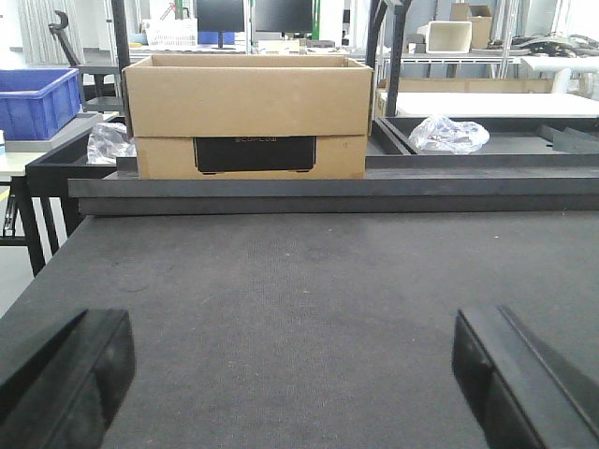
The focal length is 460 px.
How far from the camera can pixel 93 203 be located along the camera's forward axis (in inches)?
35.32

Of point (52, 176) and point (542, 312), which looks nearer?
point (542, 312)

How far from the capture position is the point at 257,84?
85.3 centimetres

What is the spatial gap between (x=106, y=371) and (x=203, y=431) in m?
0.43

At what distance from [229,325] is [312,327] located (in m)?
0.11

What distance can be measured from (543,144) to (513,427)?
193.0 cm

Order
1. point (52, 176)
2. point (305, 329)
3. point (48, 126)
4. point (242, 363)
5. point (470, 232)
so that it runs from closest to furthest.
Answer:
point (242, 363), point (305, 329), point (470, 232), point (52, 176), point (48, 126)

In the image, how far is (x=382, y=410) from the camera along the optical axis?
493mm

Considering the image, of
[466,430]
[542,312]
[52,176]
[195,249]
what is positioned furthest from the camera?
[52,176]

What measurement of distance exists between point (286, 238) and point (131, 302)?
0.30 metres

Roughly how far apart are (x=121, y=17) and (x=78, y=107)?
357mm

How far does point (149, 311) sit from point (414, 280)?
39.7 centimetres

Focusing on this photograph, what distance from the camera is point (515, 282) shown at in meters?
0.73

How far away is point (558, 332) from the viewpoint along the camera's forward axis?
0.62 m

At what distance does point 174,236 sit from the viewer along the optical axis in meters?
0.84

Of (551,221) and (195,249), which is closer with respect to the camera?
(195,249)

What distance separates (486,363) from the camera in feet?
0.28

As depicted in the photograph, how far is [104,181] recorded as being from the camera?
0.88 m

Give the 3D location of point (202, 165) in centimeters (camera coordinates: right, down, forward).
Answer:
(-16.9, -7.8, 90.3)

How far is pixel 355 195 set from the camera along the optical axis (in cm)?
93.1

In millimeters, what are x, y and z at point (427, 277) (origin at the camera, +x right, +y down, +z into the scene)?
(216, 113, 732)

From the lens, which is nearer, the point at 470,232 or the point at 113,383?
the point at 113,383

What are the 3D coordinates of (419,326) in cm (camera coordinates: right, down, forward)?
(17.4, 16.2, 62.2)
